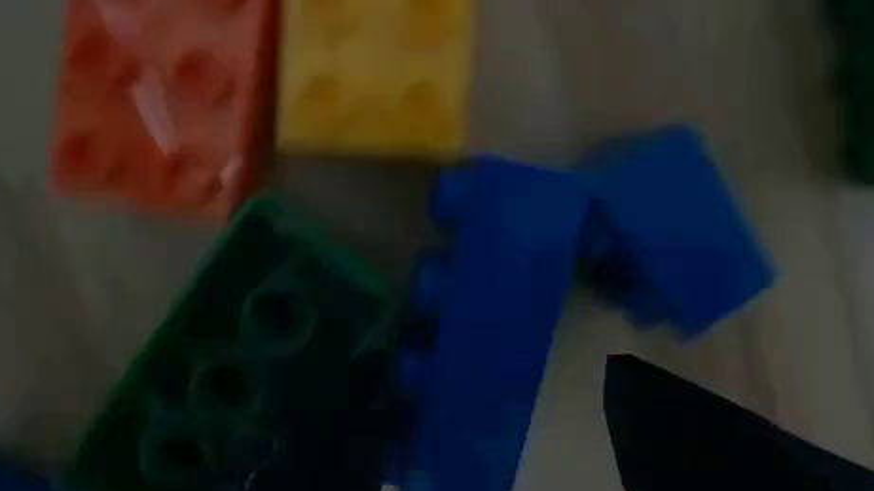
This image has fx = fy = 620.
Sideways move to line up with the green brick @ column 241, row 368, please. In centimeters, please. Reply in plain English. The left-right offset of the green brick @ column 241, row 368 with respect to the end effector is 4.7 centimeters to the left.
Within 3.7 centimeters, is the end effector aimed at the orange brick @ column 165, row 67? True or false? false
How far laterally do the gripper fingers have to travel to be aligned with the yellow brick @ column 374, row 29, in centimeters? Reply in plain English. Lining my fingers up with the yellow brick @ column 374, row 29 takes a sideways move of 2.3 centimeters to the left.
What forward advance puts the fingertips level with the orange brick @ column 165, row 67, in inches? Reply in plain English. The forward distance from the fingertips along the approach axis to the orange brick @ column 165, row 67 is 0.5 inches.
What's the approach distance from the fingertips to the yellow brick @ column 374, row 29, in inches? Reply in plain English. Along the gripper's pointing direction, the yellow brick @ column 374, row 29 lies ahead of the fingertips by 0.7 inches.
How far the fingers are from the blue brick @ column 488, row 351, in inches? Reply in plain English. The blue brick @ column 488, row 351 is located 0.3 inches from the end effector's fingertips.
